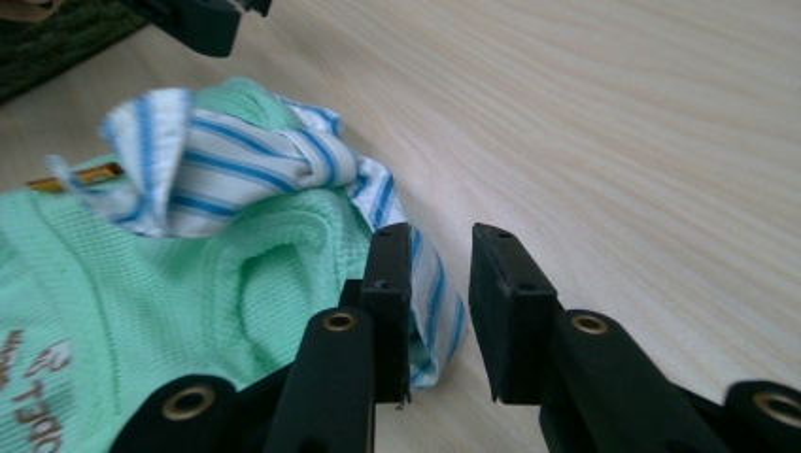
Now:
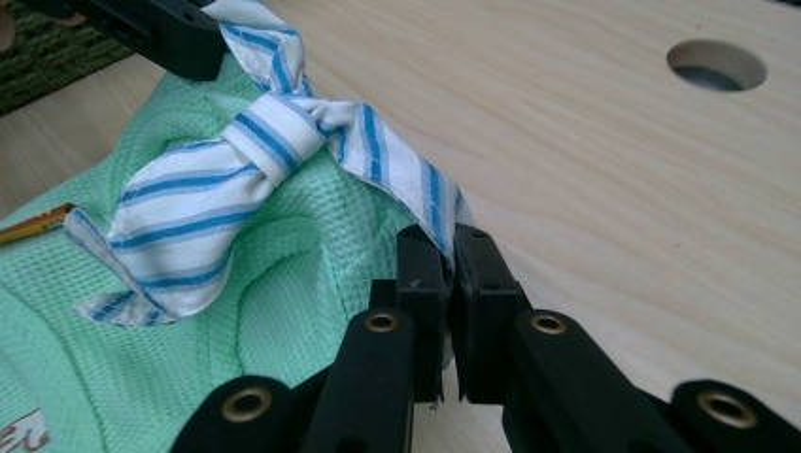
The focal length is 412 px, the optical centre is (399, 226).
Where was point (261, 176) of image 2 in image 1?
moved
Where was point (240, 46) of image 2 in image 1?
out of view
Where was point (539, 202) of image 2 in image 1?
[651, 59]
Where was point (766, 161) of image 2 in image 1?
out of view
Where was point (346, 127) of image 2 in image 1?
moved
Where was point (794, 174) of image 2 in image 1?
out of view
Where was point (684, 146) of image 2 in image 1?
out of view
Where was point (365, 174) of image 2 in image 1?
moved
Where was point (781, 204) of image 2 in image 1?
out of view
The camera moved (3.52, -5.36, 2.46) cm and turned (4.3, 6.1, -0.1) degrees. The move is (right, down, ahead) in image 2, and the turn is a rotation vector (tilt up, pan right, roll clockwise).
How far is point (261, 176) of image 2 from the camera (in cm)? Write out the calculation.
In image 1: it moved, so can't triangulate
Depth by eye ≈ 9.4 cm
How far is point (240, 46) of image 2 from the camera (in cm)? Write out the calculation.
In image 1: out of view, so can't triangulate
Depth by eye ≈ 10.7 cm
